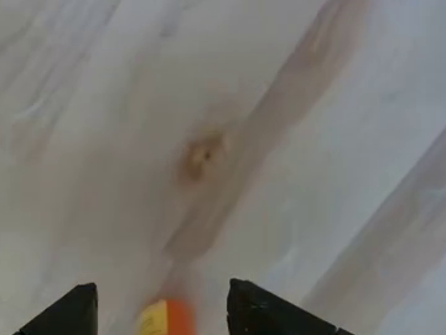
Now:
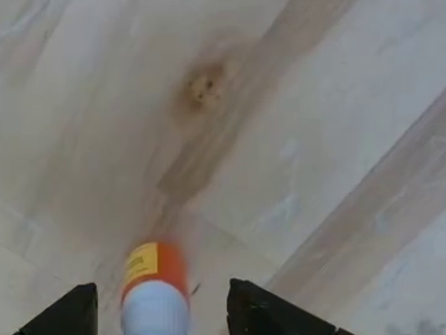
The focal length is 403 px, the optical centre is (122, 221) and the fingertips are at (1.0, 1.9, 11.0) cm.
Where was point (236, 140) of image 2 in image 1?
[236, 203]
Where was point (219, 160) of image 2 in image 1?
[222, 222]
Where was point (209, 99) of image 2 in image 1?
[209, 168]
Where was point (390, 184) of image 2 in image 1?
[386, 235]
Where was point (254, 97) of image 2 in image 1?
[252, 161]
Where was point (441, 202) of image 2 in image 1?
[437, 250]
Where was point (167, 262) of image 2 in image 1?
[176, 323]
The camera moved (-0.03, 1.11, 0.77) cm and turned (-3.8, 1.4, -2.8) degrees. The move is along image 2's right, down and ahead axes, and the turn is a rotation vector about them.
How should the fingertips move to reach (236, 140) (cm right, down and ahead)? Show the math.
Match in image 1: (236, 203)
Lens distortion: small
Corrected for the turn = (236, 203) rotated by (3.8, -1.4, 2.8) degrees = (227, 182)
Parallax in y = 182 − 140 = 42 px
Pixels from centre = 182 − 221 = -39 px
Depth = (focal length × move down − pixels from centre × move ahead) / parallax = (403 × 1.11 − (-39) × 0.77) / 42 = (447.33 − (-30.03)) / 42 = 477.36 / 42 = 11.4 cm
Right of the camera = (x − centre x) × depth / focal length = (236 − 122) × 11.4 / 403 = 3.2 cm
Down from the camera = (y − centre y) × depth / focal length = (140 − 221) × 11.4 / 403 = -2.3 cm
Offset = (right, down, depth) − fingertips = (3.2, -2.3, 11.4) − (1.0, 1.9, 11.0) = (2.2, -4.2, 0.4) cm
Between the fingers? no
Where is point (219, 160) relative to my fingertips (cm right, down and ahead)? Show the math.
Match in image 1: (222, 222)
Lens distortion: small
Corrected for the turn = (222, 222) rotated by (3.8, -1.4, 2.8) degrees = (212, 200)
Parallax in y = 200 − 160 = 40 px
Pixels from centre = 200 − 221 = -21 px
Depth = (focal length × move down − pixels from centre × move ahead) / parallax = (403 × 1.11 − (-21) × 0.77) / 40 = (447.33 − (-16.17)) / 40 = 463.5 / 40 = 11.6 cm
Right of the camera = (x − centre x) × depth / focal length = (219 − 122) × 11.6 / 403 = 2.8 cm
Down from the camera = (y − centre y) × depth / focal length = (160 − 221) × 11.6 / 403 = -1.8 cm
Offset = (right, down, depth) − fingertips = (2.8, -1.8, 11.6) − (1.0, 1.9, 11.0) = (1.8, -3.7, 0.6) cm
Between the fingers? no
